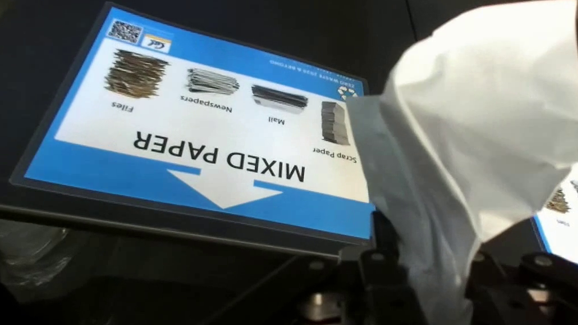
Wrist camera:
Prompt: How far away does the paper located at 483,104 sit from the point where this was shot, in millimetres?
Response: 134

Prompt: Is the spot at pixel 55,224 more distant from the camera than 500 mm?
Response: No

Prompt: Does the gap between the lens and the spot at pixel 231,221 exceed 800 mm?
Response: No

Prompt: Estimate how far the spot at pixel 231,221 lies from the paper located at 483,104 in the physical scene. Report lengths in millimetres.
Response: 242

Prompt: I want to know how far the spot at pixel 14,81 is from the camera. Report lengths in millimetres.
Response: 366

Prompt: Which is nearest the camera out of the spot at pixel 26,293 and the spot at pixel 522,304?
Response: spot at pixel 522,304

Prompt: Distance, the spot at pixel 342,272 to the spot at pixel 176,241, in millimetres?
Response: 235

Prompt: Distance between the spot at pixel 55,224 and the spot at pixel 522,304 please
Report lengths in millimetres.
Response: 316

